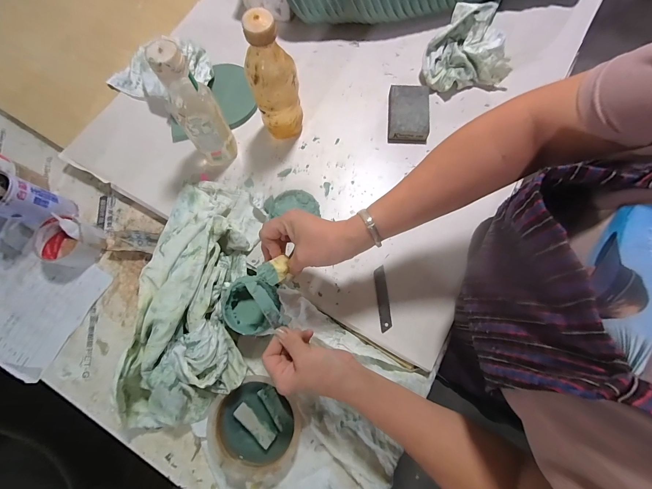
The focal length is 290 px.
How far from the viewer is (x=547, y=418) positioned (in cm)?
22.2

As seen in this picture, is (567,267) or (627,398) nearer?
(627,398)

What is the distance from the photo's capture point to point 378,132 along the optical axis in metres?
0.538

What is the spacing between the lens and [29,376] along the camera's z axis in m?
0.468

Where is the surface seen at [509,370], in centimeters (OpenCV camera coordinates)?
(15.3, 10.5, 24.4)

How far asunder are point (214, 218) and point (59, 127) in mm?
424

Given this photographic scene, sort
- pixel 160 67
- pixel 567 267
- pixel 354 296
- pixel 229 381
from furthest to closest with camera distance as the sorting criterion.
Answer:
1. pixel 354 296
2. pixel 229 381
3. pixel 160 67
4. pixel 567 267

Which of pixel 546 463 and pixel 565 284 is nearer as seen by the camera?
pixel 565 284

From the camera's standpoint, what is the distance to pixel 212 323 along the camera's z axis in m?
0.417

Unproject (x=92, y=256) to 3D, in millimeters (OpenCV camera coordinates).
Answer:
(-409, 20, 514)

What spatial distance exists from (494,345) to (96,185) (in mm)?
692

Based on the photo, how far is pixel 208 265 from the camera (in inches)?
16.97

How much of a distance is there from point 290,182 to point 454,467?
1.463 ft

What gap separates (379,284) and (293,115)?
314 mm

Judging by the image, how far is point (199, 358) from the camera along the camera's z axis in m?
0.387

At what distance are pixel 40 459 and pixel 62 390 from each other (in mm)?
945

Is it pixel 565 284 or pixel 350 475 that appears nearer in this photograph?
pixel 565 284

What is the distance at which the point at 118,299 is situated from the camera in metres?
0.495

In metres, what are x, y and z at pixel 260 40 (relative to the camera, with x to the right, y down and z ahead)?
(-0.079, -0.247, 0.355)

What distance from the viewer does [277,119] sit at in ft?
1.597

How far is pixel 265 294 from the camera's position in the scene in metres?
0.378

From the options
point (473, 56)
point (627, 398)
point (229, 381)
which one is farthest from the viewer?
point (473, 56)

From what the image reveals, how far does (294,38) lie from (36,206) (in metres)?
0.558
